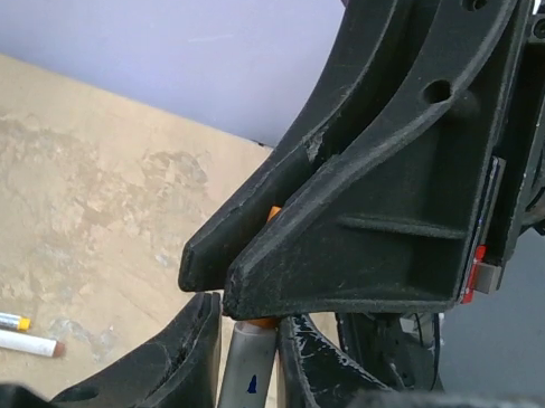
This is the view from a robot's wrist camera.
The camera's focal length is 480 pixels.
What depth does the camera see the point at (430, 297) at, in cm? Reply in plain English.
14.8 centimetres from the camera.
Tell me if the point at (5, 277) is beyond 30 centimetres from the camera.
Yes.
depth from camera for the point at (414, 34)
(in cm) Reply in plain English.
15.6 centimetres.
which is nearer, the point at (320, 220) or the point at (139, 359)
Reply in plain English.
The point at (139, 359) is in front.
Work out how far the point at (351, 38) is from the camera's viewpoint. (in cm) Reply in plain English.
Roughly 16.0 centimetres.
